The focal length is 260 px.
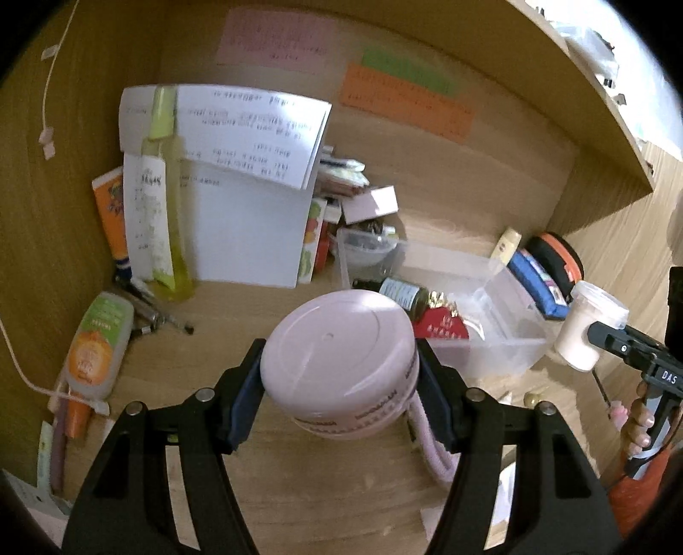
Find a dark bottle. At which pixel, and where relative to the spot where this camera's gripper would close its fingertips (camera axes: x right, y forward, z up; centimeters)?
(401, 293), offset (7.0, 16.3, 1.6)

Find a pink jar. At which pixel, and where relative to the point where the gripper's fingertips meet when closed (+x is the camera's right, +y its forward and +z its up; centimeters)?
(340,359), offset (0.0, -4.8, 0.8)

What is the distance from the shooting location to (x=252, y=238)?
26.9cm

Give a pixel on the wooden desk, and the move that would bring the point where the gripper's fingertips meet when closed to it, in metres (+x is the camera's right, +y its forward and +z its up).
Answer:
(205, 325), offset (-0.138, 0.110, -0.015)

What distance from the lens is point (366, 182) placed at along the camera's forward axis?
0.275 metres

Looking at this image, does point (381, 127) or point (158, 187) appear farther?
point (381, 127)

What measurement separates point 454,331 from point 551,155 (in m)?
0.439

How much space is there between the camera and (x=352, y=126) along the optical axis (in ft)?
1.050

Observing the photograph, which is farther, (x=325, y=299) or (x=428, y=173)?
(x=428, y=173)

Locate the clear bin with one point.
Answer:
(508, 342)

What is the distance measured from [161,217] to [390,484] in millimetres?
296

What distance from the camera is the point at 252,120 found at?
16.4 centimetres

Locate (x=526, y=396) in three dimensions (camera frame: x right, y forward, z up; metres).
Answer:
(0.233, 0.242, -0.151)

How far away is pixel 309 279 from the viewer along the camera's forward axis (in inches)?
12.93

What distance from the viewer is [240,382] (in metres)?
0.080

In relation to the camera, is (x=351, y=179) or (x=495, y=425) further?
(x=351, y=179)

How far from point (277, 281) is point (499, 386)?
303mm

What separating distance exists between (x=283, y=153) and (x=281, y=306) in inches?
6.69

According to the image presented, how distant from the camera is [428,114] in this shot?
0.318 metres

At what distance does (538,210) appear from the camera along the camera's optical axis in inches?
17.63

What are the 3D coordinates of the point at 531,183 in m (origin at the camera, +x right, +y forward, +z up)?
(0.386, 0.405, 0.189)
